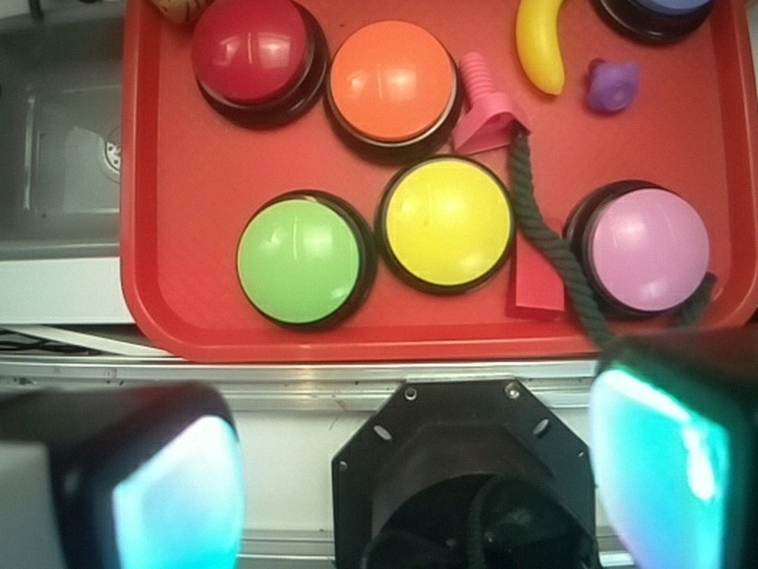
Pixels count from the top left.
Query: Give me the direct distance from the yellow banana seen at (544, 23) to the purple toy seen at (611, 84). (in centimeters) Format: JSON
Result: {"value_cm": 5.6}
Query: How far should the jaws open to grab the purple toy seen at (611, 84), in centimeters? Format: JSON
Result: {"value_cm": 3.2}
